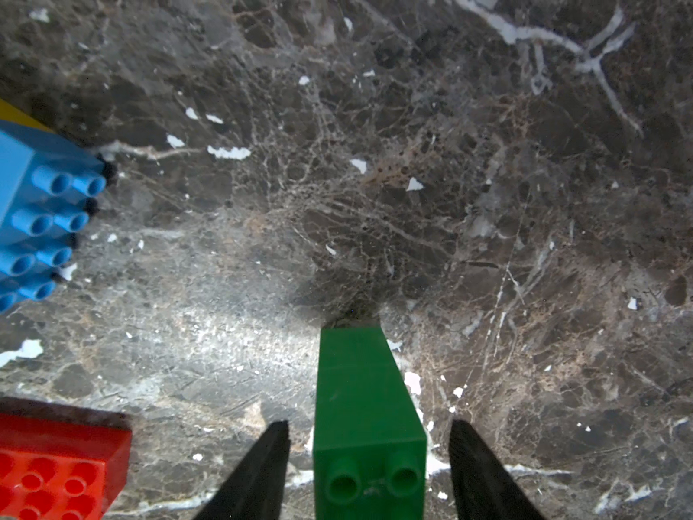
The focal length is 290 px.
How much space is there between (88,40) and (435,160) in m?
0.150

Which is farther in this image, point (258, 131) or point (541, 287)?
point (541, 287)

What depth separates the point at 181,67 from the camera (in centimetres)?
12.8

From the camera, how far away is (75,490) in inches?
5.33

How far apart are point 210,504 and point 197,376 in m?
0.099

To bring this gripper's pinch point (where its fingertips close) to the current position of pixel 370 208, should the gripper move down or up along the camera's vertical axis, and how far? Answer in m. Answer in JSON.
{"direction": "up", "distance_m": 0.076}

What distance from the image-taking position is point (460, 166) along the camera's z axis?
141 mm

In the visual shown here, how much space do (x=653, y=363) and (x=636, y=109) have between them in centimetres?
14.2

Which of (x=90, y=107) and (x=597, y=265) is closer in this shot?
(x=90, y=107)

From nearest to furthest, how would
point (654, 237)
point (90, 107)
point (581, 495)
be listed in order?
point (90, 107) < point (654, 237) < point (581, 495)

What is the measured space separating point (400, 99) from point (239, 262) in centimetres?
10.3

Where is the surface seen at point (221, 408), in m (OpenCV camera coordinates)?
(-0.063, 0.071, 0.154)

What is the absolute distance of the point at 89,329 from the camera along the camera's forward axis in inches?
5.66

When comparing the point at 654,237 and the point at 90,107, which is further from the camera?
the point at 654,237

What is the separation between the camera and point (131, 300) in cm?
14.2

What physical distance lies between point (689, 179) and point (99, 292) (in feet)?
1.010

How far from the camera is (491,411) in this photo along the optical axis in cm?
16.5

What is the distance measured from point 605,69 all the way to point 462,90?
0.075m

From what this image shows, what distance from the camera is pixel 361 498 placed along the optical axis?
0.255 ft

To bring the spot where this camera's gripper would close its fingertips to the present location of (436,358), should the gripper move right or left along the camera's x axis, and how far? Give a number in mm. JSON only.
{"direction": "right", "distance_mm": 42}

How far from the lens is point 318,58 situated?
13.0cm

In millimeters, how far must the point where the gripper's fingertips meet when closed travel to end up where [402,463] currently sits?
20

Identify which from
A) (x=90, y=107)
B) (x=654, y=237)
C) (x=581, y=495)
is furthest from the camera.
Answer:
(x=581, y=495)

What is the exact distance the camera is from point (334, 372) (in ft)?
0.361

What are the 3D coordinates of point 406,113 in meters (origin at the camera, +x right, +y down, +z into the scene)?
(0.028, -0.063, 0.136)

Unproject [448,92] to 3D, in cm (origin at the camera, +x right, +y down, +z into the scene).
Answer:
(4.8, -7.3, 13.5)

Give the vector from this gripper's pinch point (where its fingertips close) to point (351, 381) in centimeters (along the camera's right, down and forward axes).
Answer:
(-0.6, -1.2, 1.0)
